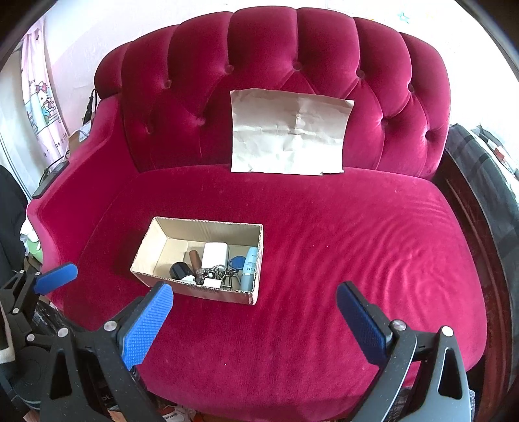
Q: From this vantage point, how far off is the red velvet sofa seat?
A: About 376 millimeters.
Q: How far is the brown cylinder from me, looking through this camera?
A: About 347 millimeters.
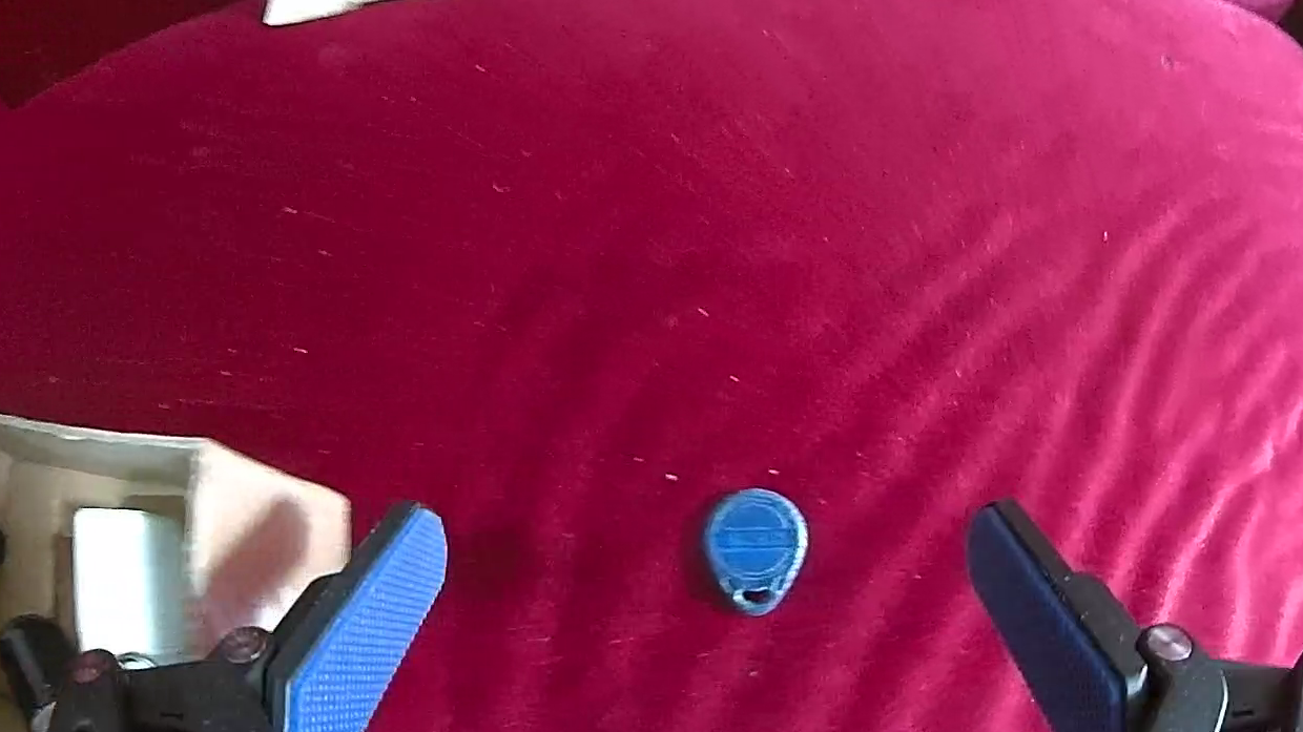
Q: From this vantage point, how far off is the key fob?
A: About 160 millimeters.
